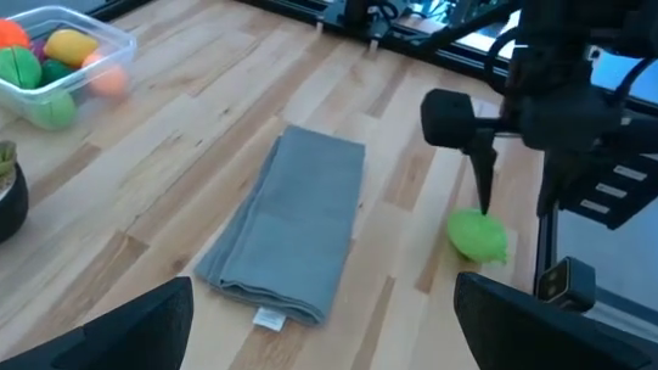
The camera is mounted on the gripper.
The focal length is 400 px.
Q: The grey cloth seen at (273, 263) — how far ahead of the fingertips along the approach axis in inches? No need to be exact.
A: about 9 inches
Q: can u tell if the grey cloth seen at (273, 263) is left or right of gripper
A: left
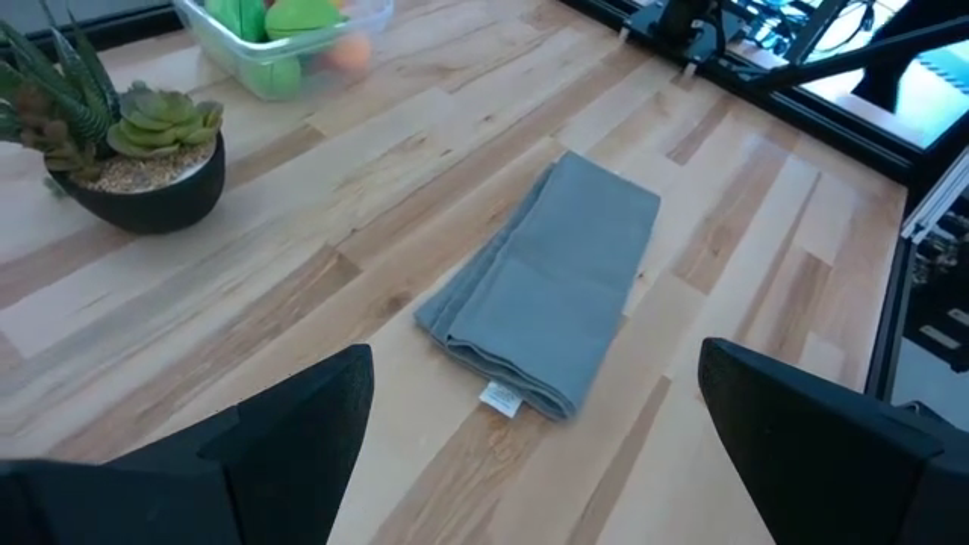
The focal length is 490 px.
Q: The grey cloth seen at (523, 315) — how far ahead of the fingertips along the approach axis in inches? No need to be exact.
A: about 9 inches
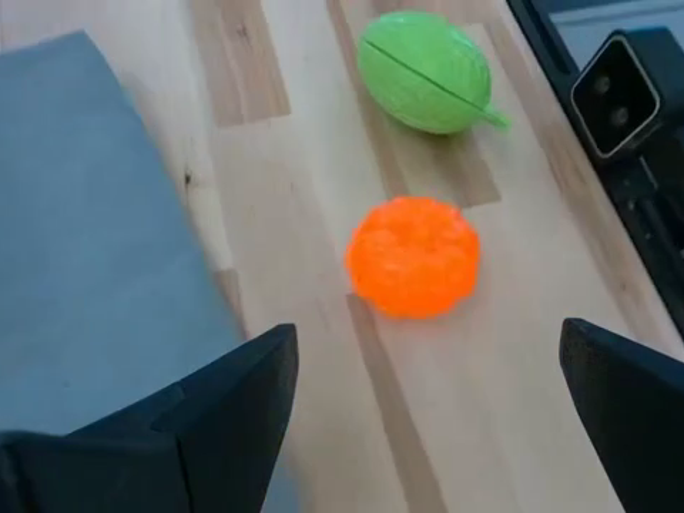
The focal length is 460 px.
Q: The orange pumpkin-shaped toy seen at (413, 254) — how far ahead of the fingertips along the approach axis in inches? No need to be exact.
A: about 3 inches
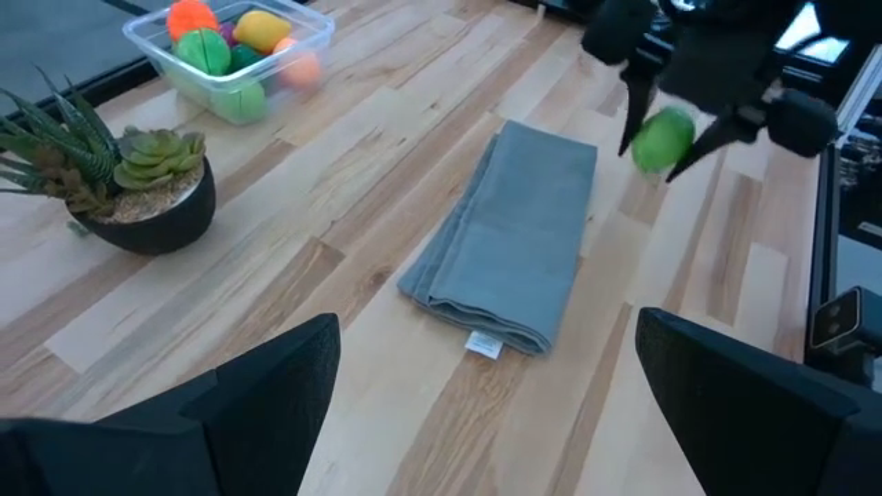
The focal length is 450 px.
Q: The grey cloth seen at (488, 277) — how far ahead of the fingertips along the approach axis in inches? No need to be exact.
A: about 9 inches
